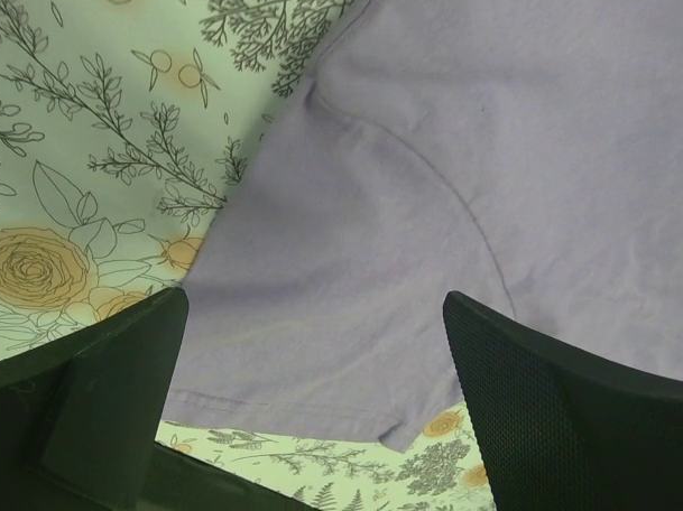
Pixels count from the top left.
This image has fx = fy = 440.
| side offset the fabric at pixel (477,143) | Right: 6.4 centimeters. |
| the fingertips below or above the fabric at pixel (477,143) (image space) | Below. |
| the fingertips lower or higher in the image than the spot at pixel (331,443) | Higher. |
